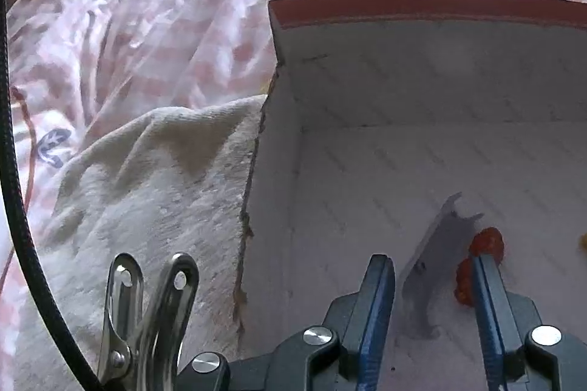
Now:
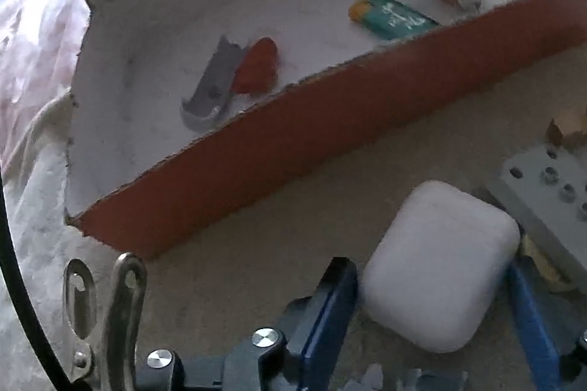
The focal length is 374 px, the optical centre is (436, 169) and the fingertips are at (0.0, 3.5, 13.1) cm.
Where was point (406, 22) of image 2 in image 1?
out of view
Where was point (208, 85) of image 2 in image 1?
[420, 261]
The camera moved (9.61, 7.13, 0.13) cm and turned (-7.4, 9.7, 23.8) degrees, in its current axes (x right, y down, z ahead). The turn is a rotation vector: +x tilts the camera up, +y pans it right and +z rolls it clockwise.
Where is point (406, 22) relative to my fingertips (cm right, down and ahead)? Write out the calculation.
Same point in image 1: out of view, so can't triangulate
Depth by eye ≈ 18.2 cm
Right of the camera ≈ -1.5 cm
Down from the camera ≈ -7.6 cm
From the fingertips = (right, down, depth) − fingertips = (-1.5, -7.6, 18.2) − (0.0, 3.5, 13.1) = (-1.5, -11.1, 5.1) cm
Between the fingers? no
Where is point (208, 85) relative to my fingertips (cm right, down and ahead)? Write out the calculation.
Same point in image 1: (420, 261)
Lens distortion: too large to triangulate
Depth by eye ≈ 15.8 cm
Right of the camera ≈ -11.4 cm
Down from the camera ≈ -4.2 cm
From the fingertips = (right, down, depth) − fingertips = (-11.4, -4.2, 15.8) − (0.0, 3.5, 13.1) = (-11.4, -7.7, 2.7) cm
Between the fingers? no
